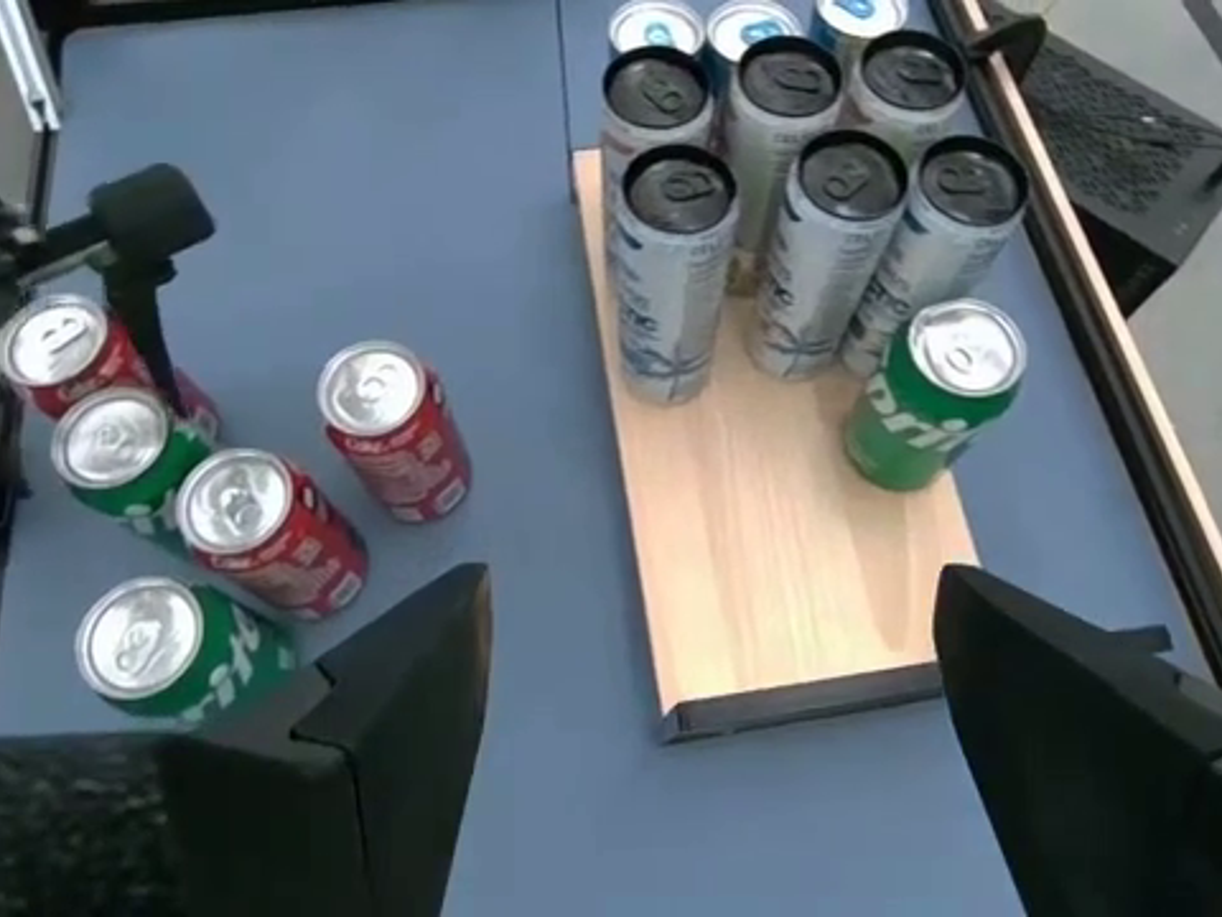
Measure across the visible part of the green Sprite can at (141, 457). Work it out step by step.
Real size ≈ 5.9 cm
Opposite edges: (109, 515), (168, 411)
Size in the image = sqrt((168 - 109)^2 + (515 - 411)^2) = 120 px
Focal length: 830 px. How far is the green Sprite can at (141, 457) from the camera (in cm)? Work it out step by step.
Depth = focal length * real size / size in the image = 830 * 5.9 / 120 = 40.8 cm
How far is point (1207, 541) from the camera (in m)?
0.501
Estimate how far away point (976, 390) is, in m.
0.384
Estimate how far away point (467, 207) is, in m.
0.617
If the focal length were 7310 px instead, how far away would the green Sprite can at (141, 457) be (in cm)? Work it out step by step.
Depth = focal length * real size / size in the image = 7310 * 5.9 / 120 = 359.4 cm
